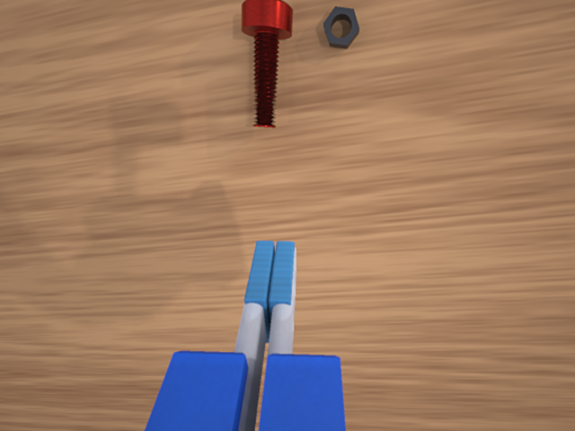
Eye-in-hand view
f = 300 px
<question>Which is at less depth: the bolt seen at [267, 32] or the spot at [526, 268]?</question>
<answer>the bolt seen at [267, 32]</answer>
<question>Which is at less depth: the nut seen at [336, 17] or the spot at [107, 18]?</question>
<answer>the nut seen at [336, 17]</answer>
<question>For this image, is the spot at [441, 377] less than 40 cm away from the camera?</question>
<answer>yes</answer>
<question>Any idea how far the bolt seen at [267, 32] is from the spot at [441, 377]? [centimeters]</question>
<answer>around 29.1 cm</answer>
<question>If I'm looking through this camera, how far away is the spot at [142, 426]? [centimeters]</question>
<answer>around 33.0 cm</answer>
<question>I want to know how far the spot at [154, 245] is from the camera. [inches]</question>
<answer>around 10.2 in</answer>
